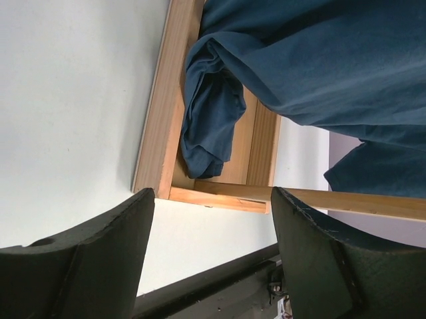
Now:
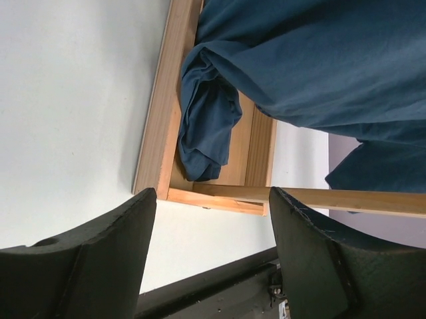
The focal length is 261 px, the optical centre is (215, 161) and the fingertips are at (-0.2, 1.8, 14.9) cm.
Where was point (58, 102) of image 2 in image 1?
[52, 94]
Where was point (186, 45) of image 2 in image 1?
[190, 34]
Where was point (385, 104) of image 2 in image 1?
[393, 105]
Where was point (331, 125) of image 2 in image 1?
[336, 124]
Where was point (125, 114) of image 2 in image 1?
[124, 107]
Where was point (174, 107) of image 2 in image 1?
[177, 101]
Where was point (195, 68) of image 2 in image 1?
[201, 59]
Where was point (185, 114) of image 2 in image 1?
[188, 109]
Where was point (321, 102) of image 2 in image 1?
[328, 99]
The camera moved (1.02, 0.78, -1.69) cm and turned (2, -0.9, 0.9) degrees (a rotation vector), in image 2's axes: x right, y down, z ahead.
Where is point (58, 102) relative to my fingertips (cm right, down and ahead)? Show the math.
In image 1: (52, 94)
Lens distortion: small
With the camera's turn undone = (52, 94) rotated by (-2, 0.9, -0.9) degrees = (58, 107)
Disparity in y = 107 - 102 = 5 px, too small to triangulate
Depth ~ 26.6 cm
Right of the camera ~ -16.2 cm
Down from the camera ~ -6.1 cm
Offset = (right, down, depth) - fingertips = (-16.2, -6.1, 26.6) - (-0.2, 1.8, 14.9) = (-16.0, -7.9, 11.7) cm
Would the fingertips close on that exact spot? no
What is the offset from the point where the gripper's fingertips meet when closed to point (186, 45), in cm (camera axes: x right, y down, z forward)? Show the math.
In image 1: (190, 34)
Lens distortion: small
With the camera's turn undone = (190, 34) rotated by (-2, 0.9, -0.9) degrees = (193, 46)
Disparity in x = 193 - 186 = 7 px, too small to triangulate
Depth ~ 32.9 cm
Right of the camera ~ -3.7 cm
Down from the camera ~ -14.8 cm
Offset = (right, down, depth) - fingertips = (-3.7, -14.8, 32.9) - (-0.2, 1.8, 14.9) = (-3.5, -16.6, 18.0) cm
Would the fingertips close on that exact spot? no
